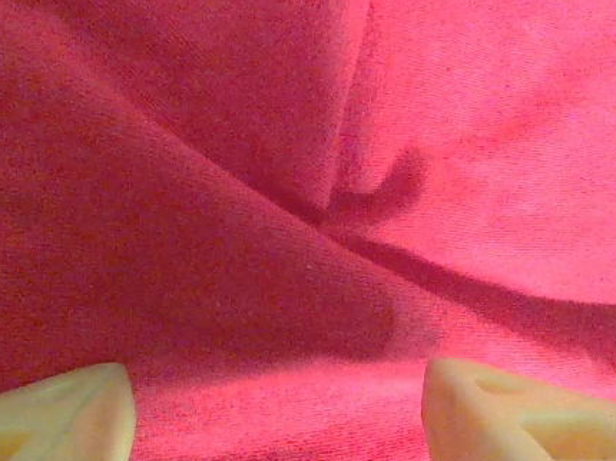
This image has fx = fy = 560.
1. relative position of the red cloth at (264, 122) wrt fingertips in gripper coords
(Unit: centimetres)
Go 0.2 cm left, 3.7 cm up and 2.6 cm forward.
